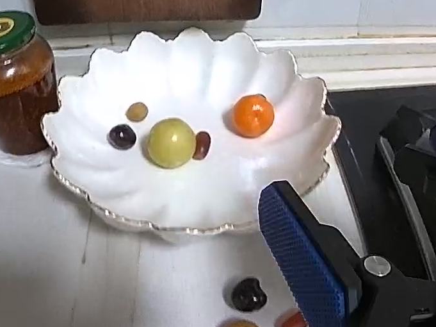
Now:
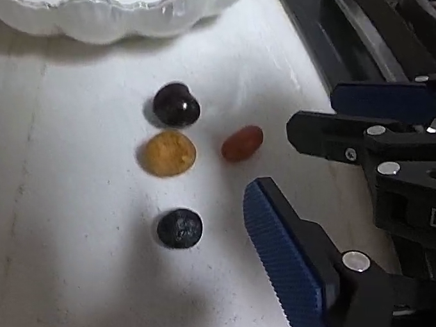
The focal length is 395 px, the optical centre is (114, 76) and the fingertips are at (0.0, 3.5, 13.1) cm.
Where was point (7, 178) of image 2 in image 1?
out of view
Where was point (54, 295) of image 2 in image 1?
out of view
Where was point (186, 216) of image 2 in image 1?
out of view
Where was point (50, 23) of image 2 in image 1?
[143, 219]
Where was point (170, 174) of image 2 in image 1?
out of view
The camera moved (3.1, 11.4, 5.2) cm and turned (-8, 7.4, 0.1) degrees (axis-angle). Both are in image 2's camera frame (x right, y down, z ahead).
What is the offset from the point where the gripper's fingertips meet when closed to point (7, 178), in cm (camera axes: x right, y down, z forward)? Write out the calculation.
Same point in image 1: out of view, so can't triangulate
Depth ~ 22.2 cm
Right of the camera ~ -6.3 cm
Down from the camera ~ 6.0 cm
From the fingertips = (right, down, depth) - fingertips = (-6.3, 6.0, 22.2) - (0.0, 3.5, 13.1) = (-6.3, 2.5, 9.1) cm
Between the fingers? no
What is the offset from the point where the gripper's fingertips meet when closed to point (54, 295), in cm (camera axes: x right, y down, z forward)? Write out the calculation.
Same point in image 1: out of view, so can't triangulate
Depth ~ 17.1 cm
Right of the camera ~ -2.9 cm
Down from the camera ~ 10.7 cm
From the fingertips = (right, down, depth) - fingertips = (-2.9, 10.7, 17.1) - (0.0, 3.5, 13.1) = (-2.9, 7.2, 4.0) cm
Between the fingers? no
